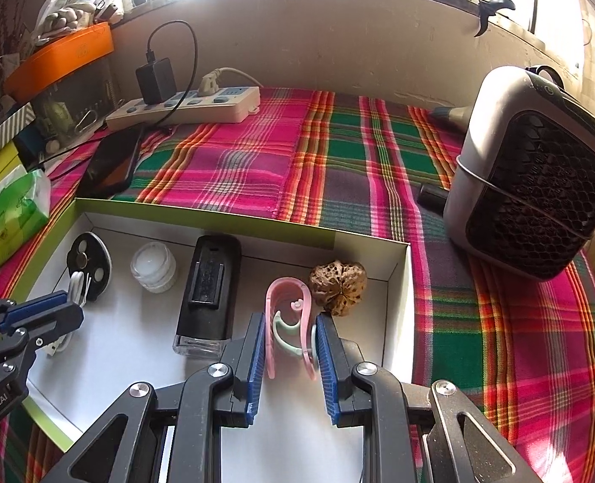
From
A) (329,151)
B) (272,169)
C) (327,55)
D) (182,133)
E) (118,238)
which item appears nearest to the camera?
(118,238)

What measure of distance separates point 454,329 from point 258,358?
0.114 m

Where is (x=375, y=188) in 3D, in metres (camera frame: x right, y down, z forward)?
(0.063, -0.043, 0.202)

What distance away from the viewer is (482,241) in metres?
0.139

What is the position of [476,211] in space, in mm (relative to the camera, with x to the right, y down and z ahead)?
(108, -19, 130)

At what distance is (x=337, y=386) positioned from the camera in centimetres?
7.0

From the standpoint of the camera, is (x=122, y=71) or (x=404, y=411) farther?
(x=122, y=71)

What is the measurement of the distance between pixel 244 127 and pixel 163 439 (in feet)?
0.979

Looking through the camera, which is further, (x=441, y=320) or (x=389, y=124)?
(x=389, y=124)

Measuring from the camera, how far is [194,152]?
0.238m

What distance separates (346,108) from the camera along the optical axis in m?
0.320

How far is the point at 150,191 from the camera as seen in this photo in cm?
20.6

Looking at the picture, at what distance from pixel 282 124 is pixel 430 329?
0.843 feet

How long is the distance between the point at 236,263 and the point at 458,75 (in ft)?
1.466

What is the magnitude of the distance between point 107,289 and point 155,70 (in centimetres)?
30.8

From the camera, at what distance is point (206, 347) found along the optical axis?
0.104 m

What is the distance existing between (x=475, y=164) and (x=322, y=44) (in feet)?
1.150

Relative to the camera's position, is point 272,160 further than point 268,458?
Yes

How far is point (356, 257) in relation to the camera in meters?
0.136

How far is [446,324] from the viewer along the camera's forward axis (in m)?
0.130

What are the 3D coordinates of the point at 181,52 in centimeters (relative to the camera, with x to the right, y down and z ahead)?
(-21.0, -35.9, 35.9)

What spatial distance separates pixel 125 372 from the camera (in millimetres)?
108

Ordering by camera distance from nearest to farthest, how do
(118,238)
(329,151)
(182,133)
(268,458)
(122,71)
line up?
(268,458)
(118,238)
(329,151)
(182,133)
(122,71)
